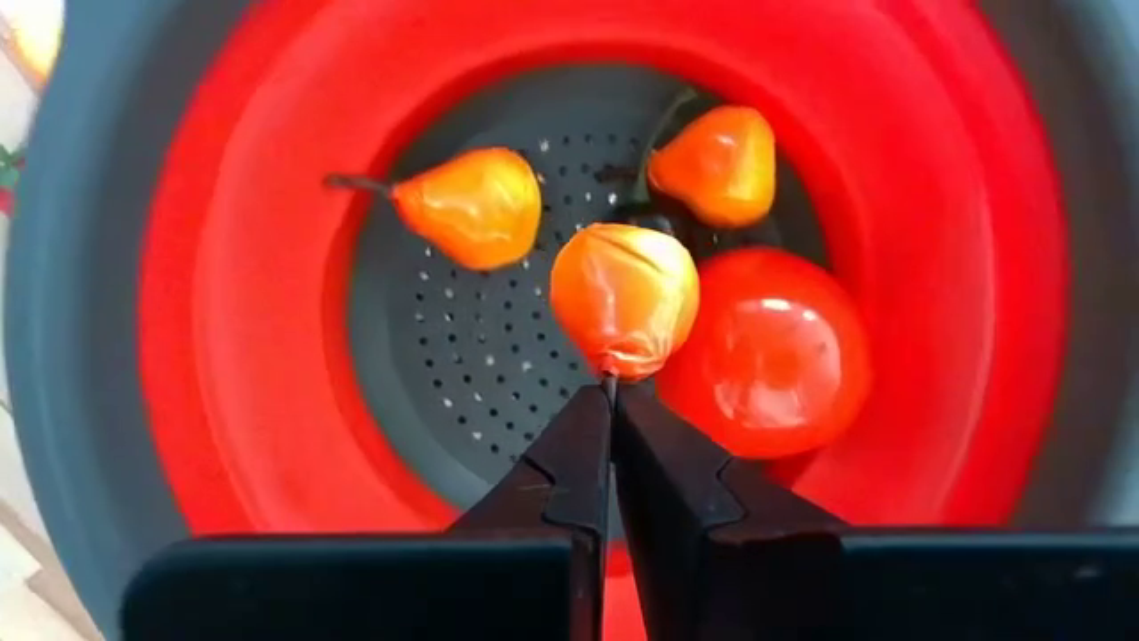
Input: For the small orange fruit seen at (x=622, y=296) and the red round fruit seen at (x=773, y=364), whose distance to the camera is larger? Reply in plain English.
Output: The red round fruit is further away.
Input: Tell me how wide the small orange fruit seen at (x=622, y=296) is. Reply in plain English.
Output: The small orange fruit seen at (x=622, y=296): about 2.8 cm.
